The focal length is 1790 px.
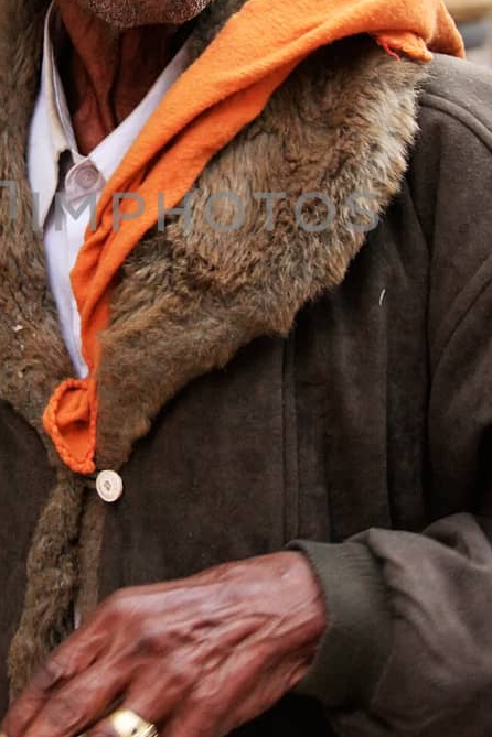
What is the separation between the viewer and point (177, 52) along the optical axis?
1405 mm

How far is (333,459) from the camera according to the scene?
4.25ft

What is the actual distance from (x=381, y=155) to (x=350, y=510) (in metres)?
0.26

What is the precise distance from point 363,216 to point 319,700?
0.33 meters

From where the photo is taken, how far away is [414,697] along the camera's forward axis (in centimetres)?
116

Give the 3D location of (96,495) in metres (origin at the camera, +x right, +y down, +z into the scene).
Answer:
(-0.11, 0.09, 1.34)

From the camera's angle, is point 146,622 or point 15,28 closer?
point 146,622

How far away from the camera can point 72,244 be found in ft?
4.66

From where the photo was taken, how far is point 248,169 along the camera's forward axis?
4.23ft

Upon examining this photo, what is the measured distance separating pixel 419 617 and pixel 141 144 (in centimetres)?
40

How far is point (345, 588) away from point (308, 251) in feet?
0.79

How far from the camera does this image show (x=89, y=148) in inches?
57.5

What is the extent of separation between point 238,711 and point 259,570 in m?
0.09

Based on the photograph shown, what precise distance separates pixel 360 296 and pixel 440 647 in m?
0.26

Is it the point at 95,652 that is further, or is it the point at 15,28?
the point at 15,28

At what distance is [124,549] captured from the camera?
133 cm

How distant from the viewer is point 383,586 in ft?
3.87

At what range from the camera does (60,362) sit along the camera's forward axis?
135 cm

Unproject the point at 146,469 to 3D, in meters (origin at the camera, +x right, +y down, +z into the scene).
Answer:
(-0.07, 0.07, 1.32)

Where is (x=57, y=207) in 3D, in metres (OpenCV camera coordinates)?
(-0.15, -0.13, 1.44)
